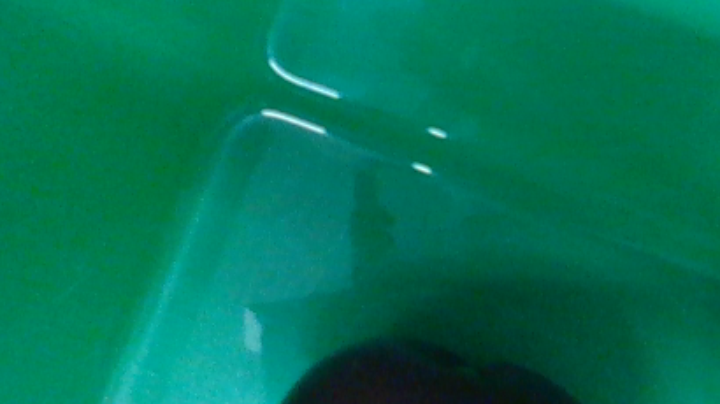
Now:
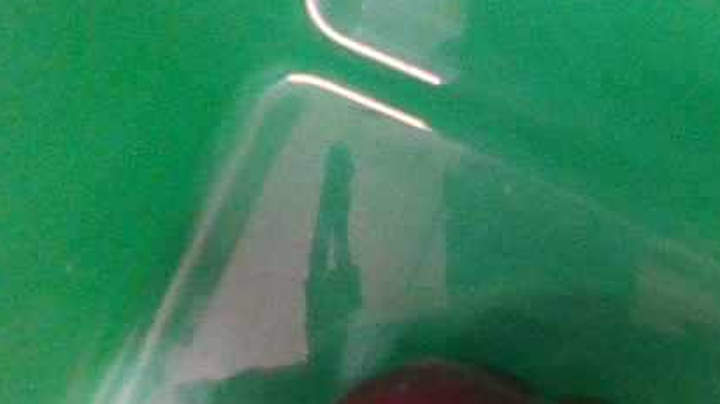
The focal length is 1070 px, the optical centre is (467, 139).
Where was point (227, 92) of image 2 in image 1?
[202, 129]
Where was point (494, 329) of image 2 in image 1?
[433, 313]
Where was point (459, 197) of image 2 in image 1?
[399, 206]
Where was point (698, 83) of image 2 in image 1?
[590, 102]
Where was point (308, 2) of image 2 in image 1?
[265, 51]
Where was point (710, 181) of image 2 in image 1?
[603, 183]
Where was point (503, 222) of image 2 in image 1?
[436, 224]
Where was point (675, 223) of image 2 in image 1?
[576, 219]
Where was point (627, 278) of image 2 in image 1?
[540, 265]
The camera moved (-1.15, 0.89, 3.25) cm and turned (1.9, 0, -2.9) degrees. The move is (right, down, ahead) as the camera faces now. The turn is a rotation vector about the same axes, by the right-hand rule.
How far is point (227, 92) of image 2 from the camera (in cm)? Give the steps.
Same point in image 1: (202, 129)
Lens distortion: small
Corrected for the turn = (202, 129) rotated by (-1.9, 0, 2.9) degrees = (202, 151)
Parallax in y = 151 - 92 = 59 px
Pixels from centre = 151 - 139 = 12 px
Depth = (focal length · move down - pixels from centre · move ahead) / parallax = (1070 · 0.89 - 12 · 3.25) / 59 = (952.3 - 39) / 59 = 913.3 / 59 = 15.5 cm
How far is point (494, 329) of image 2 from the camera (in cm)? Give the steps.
Same point in image 1: (433, 313)
Lens distortion: small
Corrected for the turn = (433, 313) rotated by (-1.9, 0, 2.9) degrees = (423, 348)
Parallax in x = 423 - 494 = -71 px
Pixels from centre = 423 - 467 = -44 px
Depth = (focal length · move right - pixels from centre · move ahead) / parallax = (1070 · (-1.15) - (-44) · 3.25) / (-71) = (-1230.5 - (-143)) / (-71) = -1087.5 / (-71) = 15.3 cm
